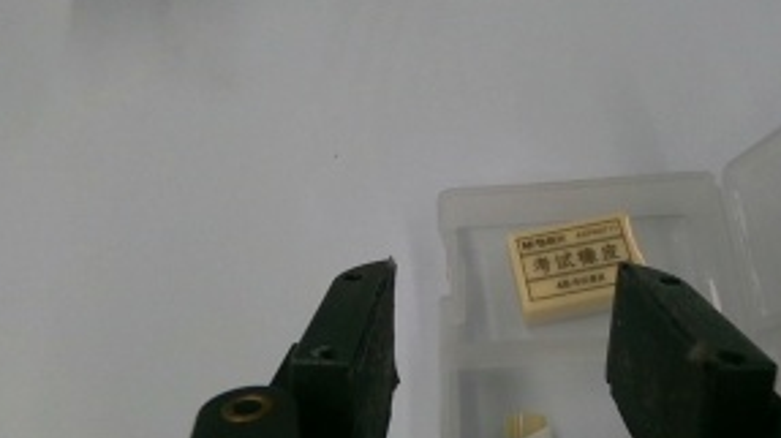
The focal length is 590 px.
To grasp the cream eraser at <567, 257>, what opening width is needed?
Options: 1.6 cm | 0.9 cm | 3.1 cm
3.1 cm
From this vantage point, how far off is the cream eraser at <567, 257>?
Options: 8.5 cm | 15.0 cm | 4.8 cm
15.0 cm
